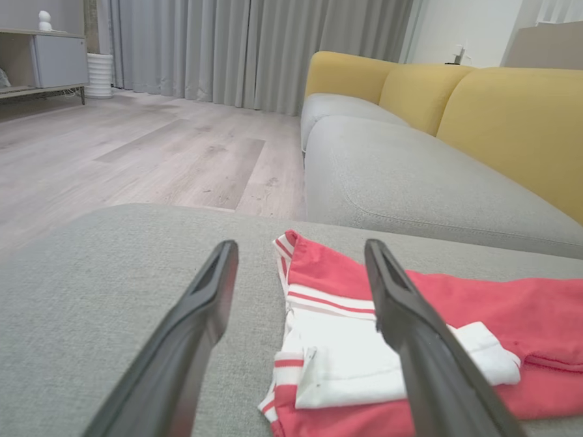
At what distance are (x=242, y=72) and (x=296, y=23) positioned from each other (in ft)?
2.346

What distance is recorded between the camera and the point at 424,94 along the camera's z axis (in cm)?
169.6

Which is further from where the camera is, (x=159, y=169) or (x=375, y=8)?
(x=375, y=8)

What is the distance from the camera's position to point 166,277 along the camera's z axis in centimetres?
26.6

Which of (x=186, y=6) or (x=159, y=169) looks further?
(x=186, y=6)

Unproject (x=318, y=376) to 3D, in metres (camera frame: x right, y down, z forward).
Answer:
(0.015, 0.087, 0.172)

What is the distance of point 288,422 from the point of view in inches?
6.07

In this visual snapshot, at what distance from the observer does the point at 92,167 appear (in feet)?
4.590

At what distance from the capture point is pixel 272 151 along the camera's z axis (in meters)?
2.052

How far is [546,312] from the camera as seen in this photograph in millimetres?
244

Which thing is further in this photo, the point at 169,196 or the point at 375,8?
the point at 375,8

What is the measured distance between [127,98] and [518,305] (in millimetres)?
3428

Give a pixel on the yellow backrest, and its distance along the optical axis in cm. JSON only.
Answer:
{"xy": [568, 142], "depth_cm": 77.3}

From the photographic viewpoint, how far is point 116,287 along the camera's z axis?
25.1cm

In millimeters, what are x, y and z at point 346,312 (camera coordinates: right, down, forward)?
(40, 68, 227)

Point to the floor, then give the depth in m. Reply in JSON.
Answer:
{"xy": [13, 168], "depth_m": 1.272}

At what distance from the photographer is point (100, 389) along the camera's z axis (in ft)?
0.566

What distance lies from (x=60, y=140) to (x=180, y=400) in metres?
2.004

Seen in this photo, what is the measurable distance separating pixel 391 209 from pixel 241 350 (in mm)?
437
